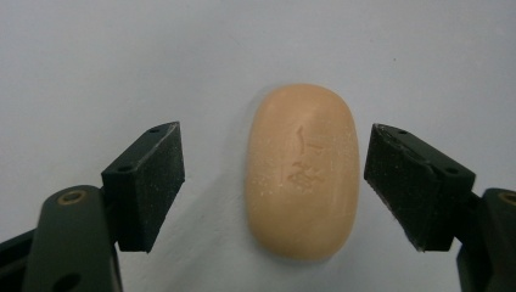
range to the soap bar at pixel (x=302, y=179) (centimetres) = 12.6
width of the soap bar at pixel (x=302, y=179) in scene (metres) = 0.056
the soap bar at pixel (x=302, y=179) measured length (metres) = 0.090
